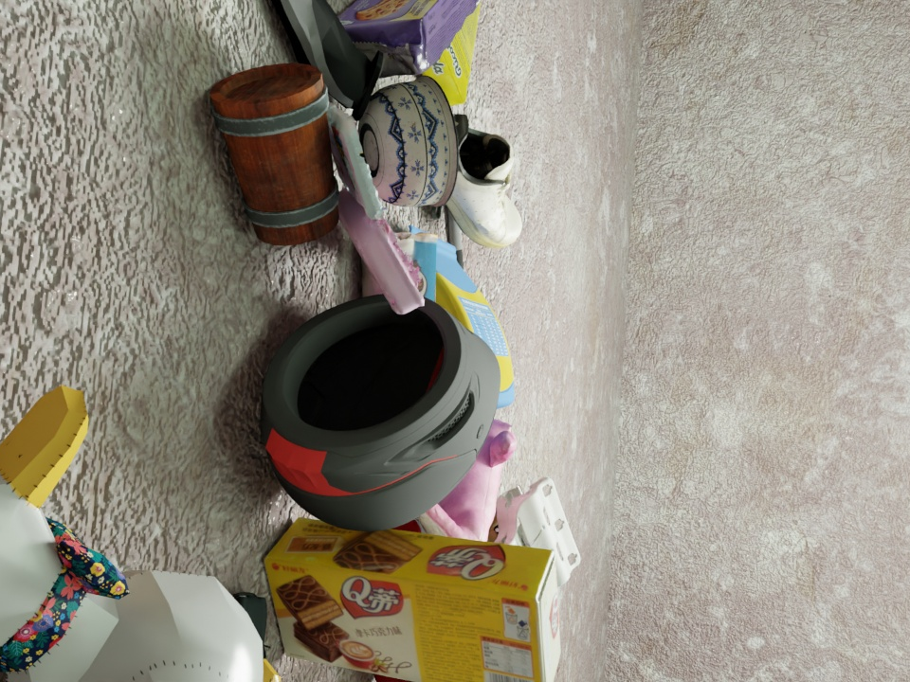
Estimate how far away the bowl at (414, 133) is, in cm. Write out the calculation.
Endpoints: (418, 77), (418, 207)
True span ≈ 11.5 cm
Span in pixels = 207 - 77 = 130 px
Focal length ≈ 870 px
Depth = focal length × true span / span in pixels = 870 × 11.5 / 130 = 77.0 cm
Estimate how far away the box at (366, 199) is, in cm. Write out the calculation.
Endpoints: (328, 106), (416, 309)
True span ≈ 17.9 cm
Span in pixels = √((416 - 328)² + (309 - 106)²) = 221 px
Depth = focal length × true span / span in pixels = 870 × 17.9 / 221 = 70.5 cm
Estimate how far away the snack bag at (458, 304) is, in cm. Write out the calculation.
Endpoints: (409, 227), (513, 401)
True span ≈ 22.9 cm
Span in pixels = √((513 - 409)² + (401 - 227)²) = 203 px
Depth = focal length × true span / span in pixels = 870 × 22.9 / 203 = 98.1 cm
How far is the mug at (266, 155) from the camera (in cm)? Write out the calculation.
Endpoints: (262, 66), (298, 245)
True span ≈ 13.6 cm
Span in pixels = √((298 - 262)² + (245 - 66)²) = 183 px
Depth = focal length × true span / span in pixels = 870 × 13.6 / 183 = 64.7 cm
